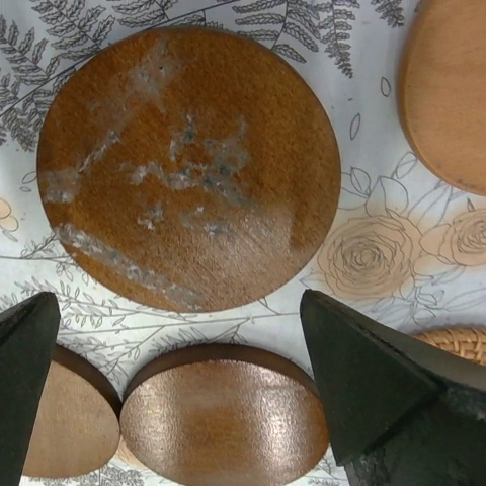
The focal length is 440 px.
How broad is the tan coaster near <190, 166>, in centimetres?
10.7
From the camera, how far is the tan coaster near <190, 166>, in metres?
0.152
